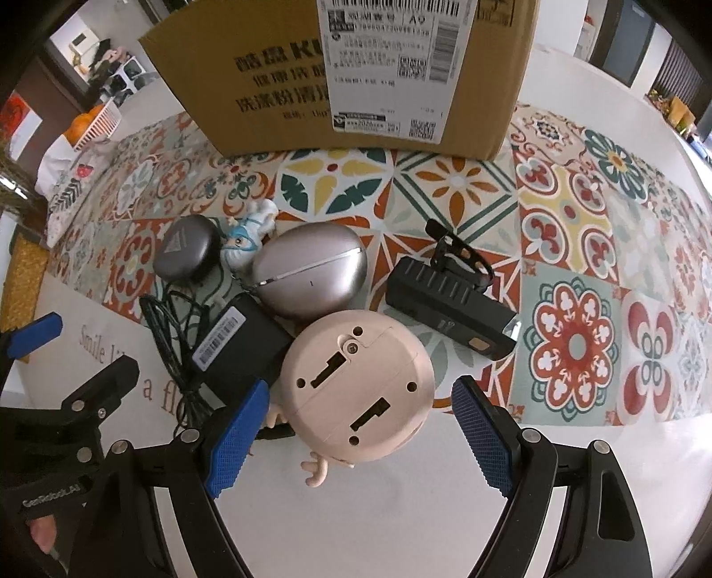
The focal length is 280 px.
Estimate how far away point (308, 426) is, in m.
0.11
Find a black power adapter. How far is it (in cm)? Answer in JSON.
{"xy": [240, 343], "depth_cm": 13.2}
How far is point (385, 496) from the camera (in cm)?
13.0
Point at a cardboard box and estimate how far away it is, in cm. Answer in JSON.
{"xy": [356, 76], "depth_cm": 11.8}
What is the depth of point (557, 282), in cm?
14.5
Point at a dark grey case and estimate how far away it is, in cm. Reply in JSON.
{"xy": [187, 254], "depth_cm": 15.6}
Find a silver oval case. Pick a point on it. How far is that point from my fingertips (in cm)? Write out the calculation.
Where the fingertips would meet: pixel (362, 381), depth: about 12.9 cm
Silver oval case: pixel (312, 276), depth: about 13.5 cm
Forward = object depth - fingertip depth = 13.5 - 12.9 = 0.6 cm
Right of the fingertips: about -2.5 cm
Down from the fingertips: about -5.1 cm
Distance = sqrt(forward^2 + right^2 + down^2) = sqrt(0.6^2 + (-2.5)^2 + (-5.1)^2) = 5.7 cm
